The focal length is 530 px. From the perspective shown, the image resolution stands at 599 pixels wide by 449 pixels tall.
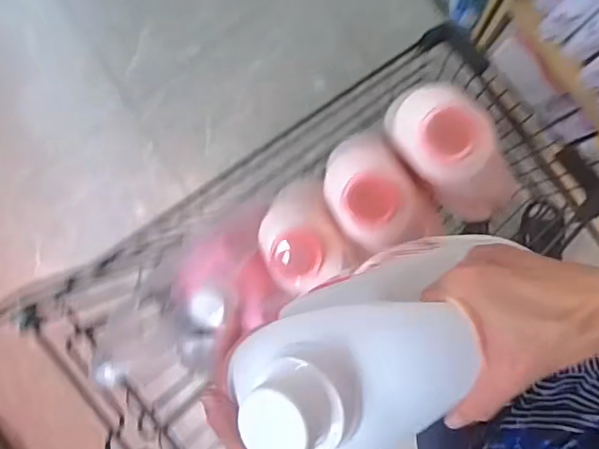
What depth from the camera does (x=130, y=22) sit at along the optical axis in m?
1.428

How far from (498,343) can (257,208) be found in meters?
0.515

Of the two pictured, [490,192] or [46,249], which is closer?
[490,192]

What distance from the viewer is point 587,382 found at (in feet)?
1.388

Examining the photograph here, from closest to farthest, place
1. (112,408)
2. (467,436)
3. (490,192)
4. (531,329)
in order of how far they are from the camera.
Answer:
(531,329), (467,436), (112,408), (490,192)

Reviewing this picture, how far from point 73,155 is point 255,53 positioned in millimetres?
576

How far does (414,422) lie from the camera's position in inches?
11.91

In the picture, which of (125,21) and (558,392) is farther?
(125,21)

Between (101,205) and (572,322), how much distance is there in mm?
1372

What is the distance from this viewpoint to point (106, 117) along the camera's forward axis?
1.466m

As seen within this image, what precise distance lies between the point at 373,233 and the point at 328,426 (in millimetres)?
359

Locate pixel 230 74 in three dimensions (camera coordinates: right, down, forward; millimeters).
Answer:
(-178, -388, 1362)

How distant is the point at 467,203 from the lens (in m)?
0.753

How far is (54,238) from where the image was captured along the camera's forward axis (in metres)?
1.478

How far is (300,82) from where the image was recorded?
1.385m

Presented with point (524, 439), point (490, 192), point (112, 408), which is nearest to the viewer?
point (524, 439)

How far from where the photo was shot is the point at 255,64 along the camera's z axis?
136.2 centimetres

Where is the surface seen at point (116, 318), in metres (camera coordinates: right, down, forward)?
(-0.219, 0.112, 0.635)

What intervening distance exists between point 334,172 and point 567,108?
0.662 meters

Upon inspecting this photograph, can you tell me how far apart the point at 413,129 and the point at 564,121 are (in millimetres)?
646

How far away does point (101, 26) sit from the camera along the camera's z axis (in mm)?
1429

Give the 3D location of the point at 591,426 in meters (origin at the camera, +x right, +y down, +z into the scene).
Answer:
(0.217, 0.150, 0.389)

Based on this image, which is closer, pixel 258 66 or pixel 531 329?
pixel 531 329
